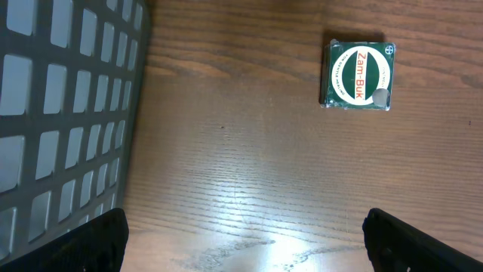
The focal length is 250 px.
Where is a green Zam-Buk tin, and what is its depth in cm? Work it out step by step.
Location: (358, 67)
Edges: (322, 72), (393, 77)
Size in the image = √((393 - 322)² + (77 - 72)²) = 71 px
Actual size ≈ 6.6 cm
Distance from the camera = focal length · actual size / size in the image = 250 · 6.6 / 71 = 23.2 cm
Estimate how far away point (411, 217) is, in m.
0.27
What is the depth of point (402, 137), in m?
0.26
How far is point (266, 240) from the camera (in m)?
0.28
